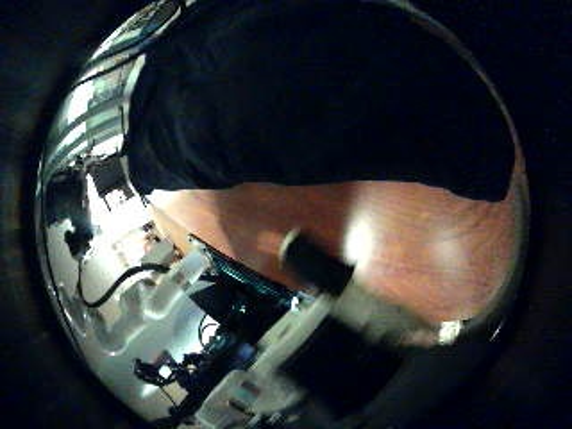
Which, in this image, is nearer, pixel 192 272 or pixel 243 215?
pixel 243 215

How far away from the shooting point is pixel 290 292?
31.4 centimetres

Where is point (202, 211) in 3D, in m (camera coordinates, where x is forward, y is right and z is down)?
(0.209, -0.133, 0.001)

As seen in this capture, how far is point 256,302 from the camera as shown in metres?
0.46

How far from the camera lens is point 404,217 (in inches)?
3.03

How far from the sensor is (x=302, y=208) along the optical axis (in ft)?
0.38

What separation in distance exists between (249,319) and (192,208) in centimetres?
43.5

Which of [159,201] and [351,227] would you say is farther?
[159,201]

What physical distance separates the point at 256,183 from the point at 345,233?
92 mm

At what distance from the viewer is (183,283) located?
36.7 cm

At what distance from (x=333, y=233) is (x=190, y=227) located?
31.6cm

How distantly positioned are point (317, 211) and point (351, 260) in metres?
0.06

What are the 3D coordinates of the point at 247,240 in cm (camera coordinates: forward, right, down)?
(18.4, -4.7, 4.1)

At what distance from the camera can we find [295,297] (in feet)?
1.03

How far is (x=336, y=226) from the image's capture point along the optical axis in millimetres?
109

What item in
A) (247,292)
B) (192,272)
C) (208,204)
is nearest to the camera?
(208,204)

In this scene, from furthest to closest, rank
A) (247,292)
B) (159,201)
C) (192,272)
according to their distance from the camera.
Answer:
(247,292) > (192,272) > (159,201)

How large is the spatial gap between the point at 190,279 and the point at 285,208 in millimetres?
491

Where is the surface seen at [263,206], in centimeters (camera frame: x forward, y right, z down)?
(13.6, -1.8, -0.5)

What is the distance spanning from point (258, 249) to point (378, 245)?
14.4 cm

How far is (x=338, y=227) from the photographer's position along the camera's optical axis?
109 millimetres

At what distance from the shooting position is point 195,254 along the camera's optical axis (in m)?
0.45
